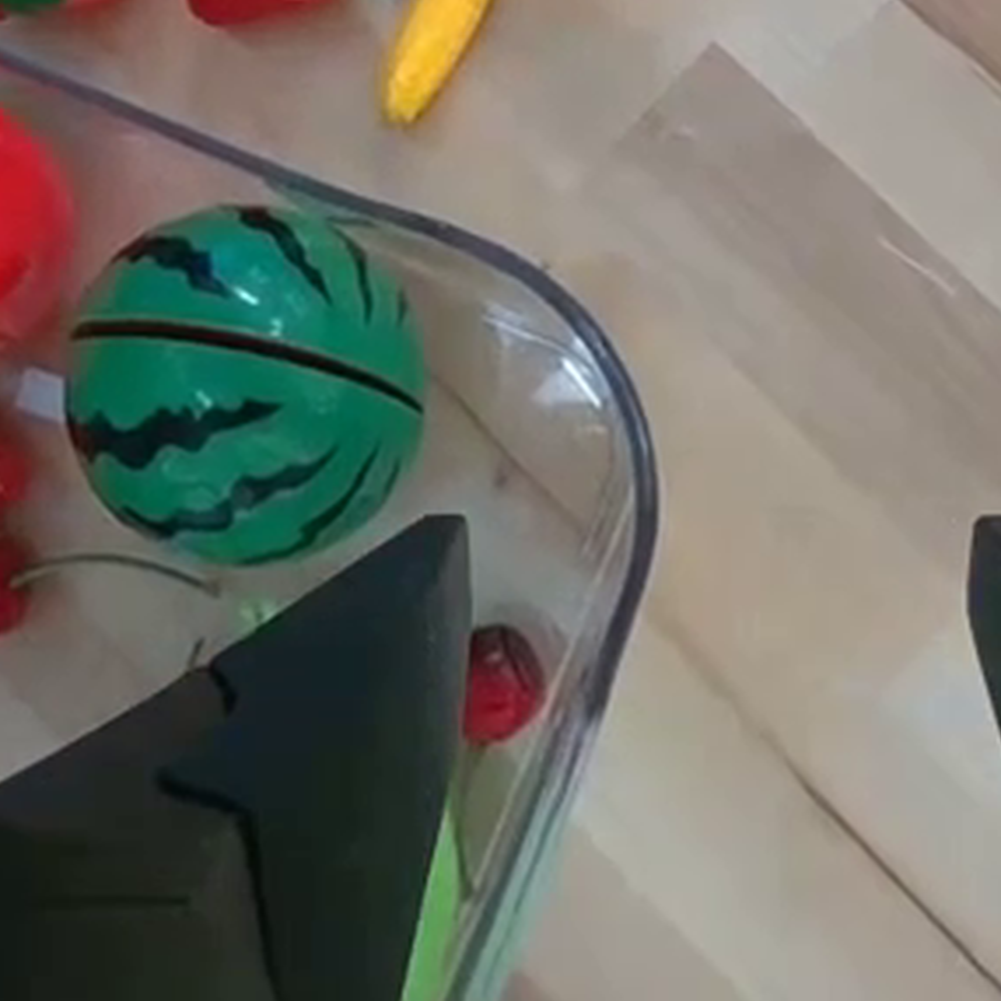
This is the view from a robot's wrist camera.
(1) I'm curious how wide the small striped watermelon located at [246, 344] is.
Solution: 5.7 cm.
(2) How far does the small striped watermelon located at [246, 344] lie from the point of view of this shot?
Solution: 17.9 cm.
